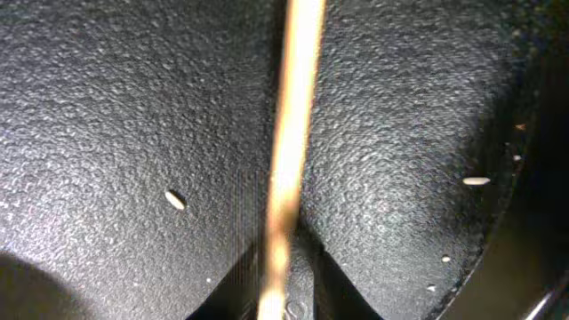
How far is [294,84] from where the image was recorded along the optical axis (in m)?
0.07

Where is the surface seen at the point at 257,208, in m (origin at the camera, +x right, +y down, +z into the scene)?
(-0.007, 0.015, 0.086)

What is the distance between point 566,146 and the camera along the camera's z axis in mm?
76

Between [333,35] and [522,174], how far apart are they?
7.0 centimetres

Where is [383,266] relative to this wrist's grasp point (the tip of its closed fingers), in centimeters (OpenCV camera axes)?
(3.5, 0.2, 0.4)

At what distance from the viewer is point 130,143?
79 mm

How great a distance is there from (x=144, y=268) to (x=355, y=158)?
0.08m

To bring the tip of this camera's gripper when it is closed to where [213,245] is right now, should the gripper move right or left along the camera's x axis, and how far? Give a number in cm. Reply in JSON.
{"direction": "left", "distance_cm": 2.2}

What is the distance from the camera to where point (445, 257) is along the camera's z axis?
9.8 cm

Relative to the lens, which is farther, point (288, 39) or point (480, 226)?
point (480, 226)

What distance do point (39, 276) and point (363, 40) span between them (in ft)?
0.41

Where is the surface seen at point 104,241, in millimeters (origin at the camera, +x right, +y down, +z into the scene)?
(-57, 26, 92)

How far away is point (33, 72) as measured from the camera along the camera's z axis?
7.1cm

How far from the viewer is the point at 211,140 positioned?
79 millimetres

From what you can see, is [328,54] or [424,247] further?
[424,247]

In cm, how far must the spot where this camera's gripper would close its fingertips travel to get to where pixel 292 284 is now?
1.0

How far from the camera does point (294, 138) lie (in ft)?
0.25

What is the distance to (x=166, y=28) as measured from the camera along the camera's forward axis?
0.222 ft

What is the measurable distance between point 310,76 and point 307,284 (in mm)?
69

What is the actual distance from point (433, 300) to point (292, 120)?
3.49 inches

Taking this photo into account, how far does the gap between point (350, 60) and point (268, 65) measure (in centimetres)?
2.0

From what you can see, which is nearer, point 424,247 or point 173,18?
point 173,18

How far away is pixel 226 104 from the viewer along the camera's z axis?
7.4 centimetres

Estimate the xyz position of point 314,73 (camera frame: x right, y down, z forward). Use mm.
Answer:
(8, -21, 70)
